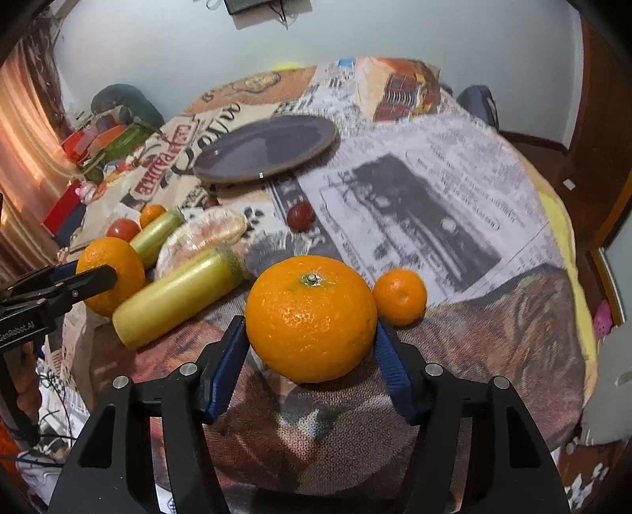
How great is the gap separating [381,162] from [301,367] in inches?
8.86

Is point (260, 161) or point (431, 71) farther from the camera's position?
point (431, 71)

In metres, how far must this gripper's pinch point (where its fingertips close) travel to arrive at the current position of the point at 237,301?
0.066

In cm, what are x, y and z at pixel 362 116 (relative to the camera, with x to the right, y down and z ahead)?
(8.1, -21.9, 31.6)

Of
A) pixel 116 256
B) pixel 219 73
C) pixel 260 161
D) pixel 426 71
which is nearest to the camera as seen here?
pixel 116 256

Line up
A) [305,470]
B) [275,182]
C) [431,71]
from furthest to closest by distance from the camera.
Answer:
1. [431,71]
2. [275,182]
3. [305,470]

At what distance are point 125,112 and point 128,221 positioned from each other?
1542mm

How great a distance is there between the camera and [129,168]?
361 millimetres

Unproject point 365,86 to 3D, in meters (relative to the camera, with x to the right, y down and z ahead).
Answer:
(0.108, -0.335, 0.371)

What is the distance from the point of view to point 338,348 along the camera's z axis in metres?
0.092

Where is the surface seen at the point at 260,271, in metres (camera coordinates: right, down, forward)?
(-0.036, 0.007, 0.182)

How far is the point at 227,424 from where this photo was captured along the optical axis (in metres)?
0.102

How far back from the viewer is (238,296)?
0.172 metres

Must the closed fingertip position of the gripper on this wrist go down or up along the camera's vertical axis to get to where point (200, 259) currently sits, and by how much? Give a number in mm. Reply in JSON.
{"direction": "up", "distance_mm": 38}

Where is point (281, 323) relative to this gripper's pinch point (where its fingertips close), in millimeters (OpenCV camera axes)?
(-12, -13, -36)

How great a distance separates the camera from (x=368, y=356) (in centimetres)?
13.3

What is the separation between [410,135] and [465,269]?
0.198 m

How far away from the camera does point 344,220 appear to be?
0.201 meters

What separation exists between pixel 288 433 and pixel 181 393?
0.067 m

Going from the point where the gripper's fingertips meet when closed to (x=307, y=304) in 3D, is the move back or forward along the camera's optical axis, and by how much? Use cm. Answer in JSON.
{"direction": "back", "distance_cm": 3.4}

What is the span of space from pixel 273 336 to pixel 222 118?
49.2cm

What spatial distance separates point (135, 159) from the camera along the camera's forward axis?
1.227 feet

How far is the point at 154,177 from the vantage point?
14.15 inches

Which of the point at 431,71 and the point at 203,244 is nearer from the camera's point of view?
the point at 203,244

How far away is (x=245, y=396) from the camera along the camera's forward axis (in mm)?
114

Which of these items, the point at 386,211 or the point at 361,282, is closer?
the point at 361,282

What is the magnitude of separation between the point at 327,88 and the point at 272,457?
1.838 ft
